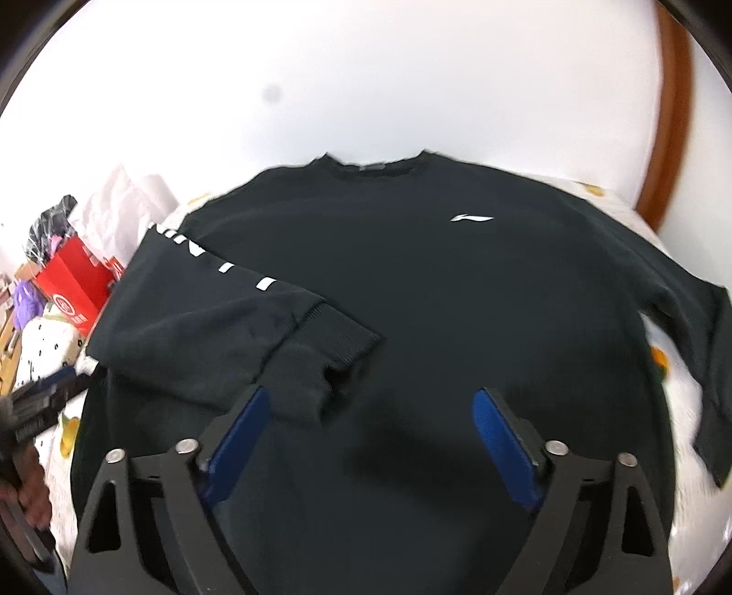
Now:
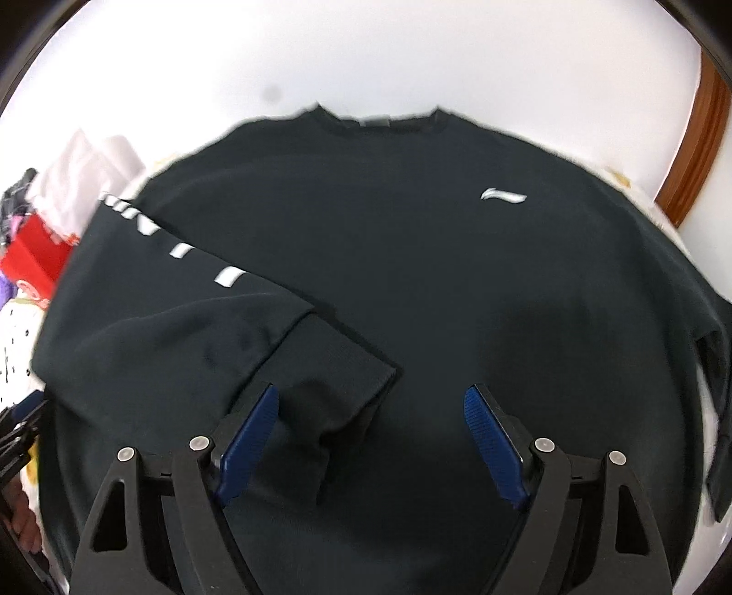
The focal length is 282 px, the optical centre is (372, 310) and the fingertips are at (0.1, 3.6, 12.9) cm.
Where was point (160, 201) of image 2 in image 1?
[203, 231]
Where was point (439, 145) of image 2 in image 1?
[424, 181]
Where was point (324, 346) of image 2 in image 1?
[332, 323]
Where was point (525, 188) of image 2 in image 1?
[496, 207]
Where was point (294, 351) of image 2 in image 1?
[310, 327]
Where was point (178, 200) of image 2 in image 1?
[218, 231]
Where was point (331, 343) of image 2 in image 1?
[337, 321]
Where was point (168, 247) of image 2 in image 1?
[216, 265]
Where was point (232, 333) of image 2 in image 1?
[266, 317]
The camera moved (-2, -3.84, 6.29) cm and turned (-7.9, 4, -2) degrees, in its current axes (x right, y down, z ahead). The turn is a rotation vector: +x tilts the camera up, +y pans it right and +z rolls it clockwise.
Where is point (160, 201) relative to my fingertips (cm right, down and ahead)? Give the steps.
In image 1: (203, 231)
Lens distortion: too large to triangulate
Estimated depth ~ 20.6 cm
Right of the camera ~ -21.1 cm
Down from the camera ~ -10.9 cm
From the fingertips = (right, down, depth) - fingertips = (-21.1, -10.9, 20.6) - (0.1, 3.6, 12.9) = (-21.2, -14.5, 7.7) cm
Would closing now pinch that exact spot? no
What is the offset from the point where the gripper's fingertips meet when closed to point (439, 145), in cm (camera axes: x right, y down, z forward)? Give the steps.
In image 1: (424, 181)
Lens distortion: too large to triangulate
Estimated depth ~ 25.6 cm
Right of the camera ~ 7.1 cm
Down from the camera ~ -17.5 cm
From the fingertips = (right, down, depth) - fingertips = (7.1, -17.5, 25.6) - (0.1, 3.6, 12.9) = (7.0, -21.1, 12.7) cm
Would closing now pinch that exact spot? no
